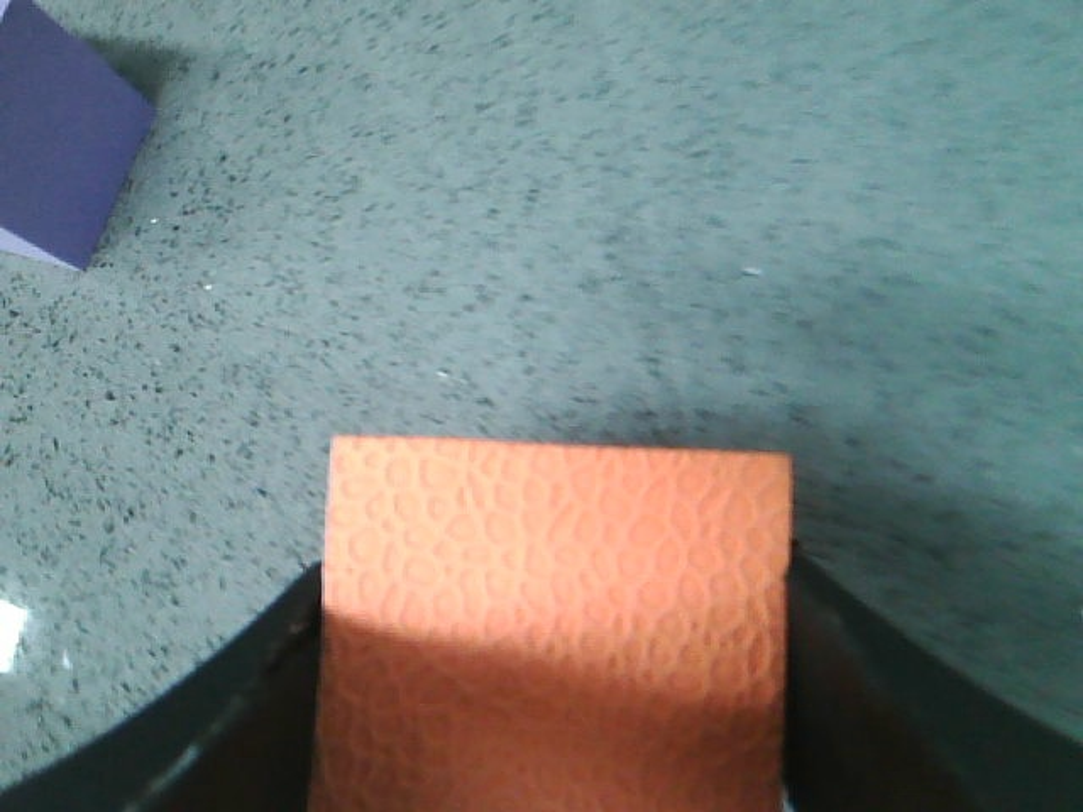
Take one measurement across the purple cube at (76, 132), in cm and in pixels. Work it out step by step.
True size ≈ 6.6 cm
Opposite edges: (76, 39), (76, 268)
Apparent size = 268 - 39 = 229 px
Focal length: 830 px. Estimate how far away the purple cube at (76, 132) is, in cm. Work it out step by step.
Distance = focal length · true size / apparent size = 830 · 6.6 / 229 = 23.9 cm
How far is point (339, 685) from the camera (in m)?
0.10
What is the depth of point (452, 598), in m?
0.10
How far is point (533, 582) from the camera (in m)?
0.10
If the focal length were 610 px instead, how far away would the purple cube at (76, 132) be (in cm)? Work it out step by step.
Distance = focal length · true size / apparent size = 610 · 6.6 / 229 = 17.6 cm
